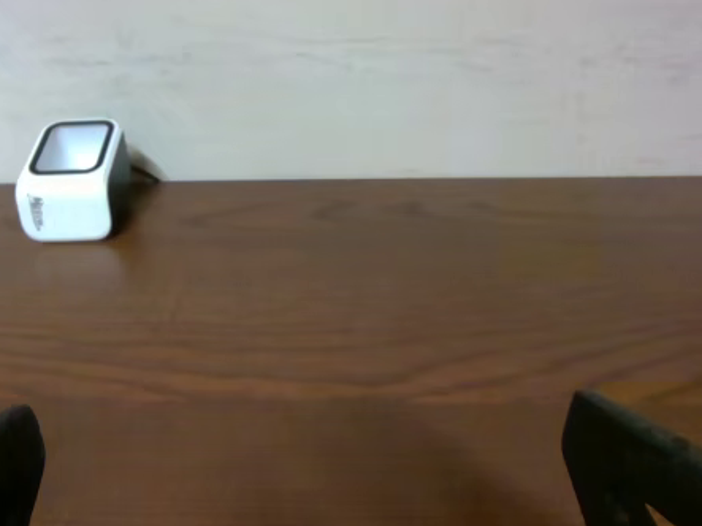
range delta the spot at pixel (168, 80) minus the spot at pixel (327, 301) ... 5 inches
Euclidean the spot at pixel (327, 301)–the spot at pixel (148, 100) ... 13 inches
z offset the spot at pixel (148, 100) from the spot at pixel (439, 392) ... 9 inches
the spot at pixel (328, 18) camera distance ... 20 inches
